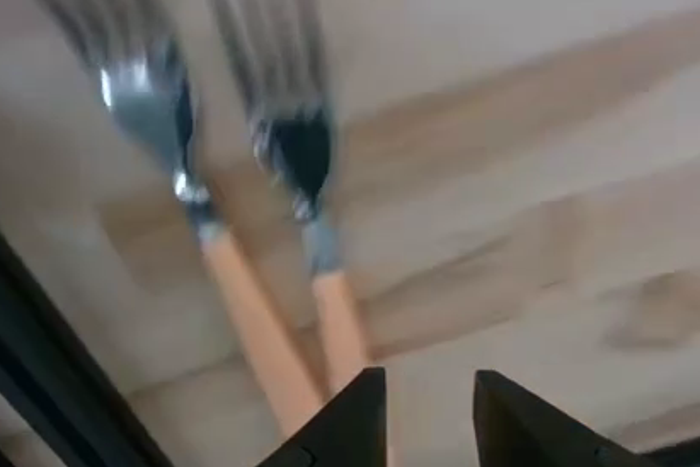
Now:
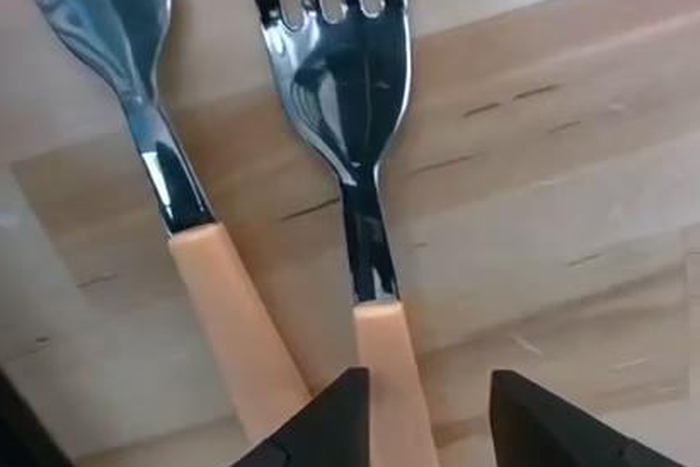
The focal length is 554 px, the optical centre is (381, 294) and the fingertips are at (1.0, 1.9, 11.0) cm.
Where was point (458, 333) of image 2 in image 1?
[377, 287]
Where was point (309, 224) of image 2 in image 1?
[281, 227]
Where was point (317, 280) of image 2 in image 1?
[289, 260]
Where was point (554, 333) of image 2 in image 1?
[435, 282]
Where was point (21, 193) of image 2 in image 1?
[99, 223]
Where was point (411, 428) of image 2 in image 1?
[353, 346]
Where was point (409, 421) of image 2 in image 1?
[350, 348]
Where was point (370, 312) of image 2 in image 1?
[324, 279]
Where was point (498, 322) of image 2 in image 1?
[400, 279]
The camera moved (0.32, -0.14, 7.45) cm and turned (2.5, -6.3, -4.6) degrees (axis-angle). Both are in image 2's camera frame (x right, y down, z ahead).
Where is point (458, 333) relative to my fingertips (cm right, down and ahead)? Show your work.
Match in image 1: (377, 287)
Lens distortion: small
With the camera's turn undone = (377, 287) rotated by (-2.5, 6.3, 4.6) degrees = (438, 313)
Disparity in x = 438 − 458 = -20 px
Pixels from centre = 438 − 381 = 57 px
Depth = (focal length × move right − pixels from centre × move ahead) / disparity = (554 × 0.32 − 57 × 7.45) / (-20) = (177.28 − 424.65) / (-20) = -247.37 / (-20) = 12.4 cm
Right of the camera = (x − centre x) × depth / focal length = (458 − 381) × 12.4 / 554 = 1.7 cm
Down from the camera = (y − centre y) × depth / focal length = (333 − 294) × 12.4 / 554 = 0.9 cm
From the fingertips = (right, down, depth) − fingertips = (1.7, 0.9, 12.4) − (1.0, 1.9, 11.0) = (0.7, -1.0, 1.4) cm
Would closing now pinch that exact spot? no
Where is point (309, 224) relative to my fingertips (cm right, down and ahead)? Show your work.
Match in image 1: (281, 227)
Lens distortion: small
With the camera's turn undone = (281, 227) rotated by (-2.5, 6.3, 4.6) degrees = (348, 247)
Disparity in x = 348 − 309 = 39 px
Pixels from centre = 348 − 381 = -33 px
Depth = (focal length × move right − pixels from centre × move ahead) / disparity = (554 × 0.32 − (-33) × 7.45) / 39 = (177.28 − (-245.85)) / 39 = 423.13 / 39 = 10.8 cm
Right of the camera = (x − centre x) × depth / focal length = (309 − 381) × 10.8 / 554 = -1.4 cm
Down from the camera = (y − centre y) × depth / focal length = (224 − 294) × 10.8 / 554 = -1.4 cm
From the fingertips = (right, down, depth) − fingertips = (-1.4, -1.4, 10.8) − (1.0, 1.9, 11.0) = (-2.4, -3.3, -0.2) cm
Would closing now pinch that exact spot? no
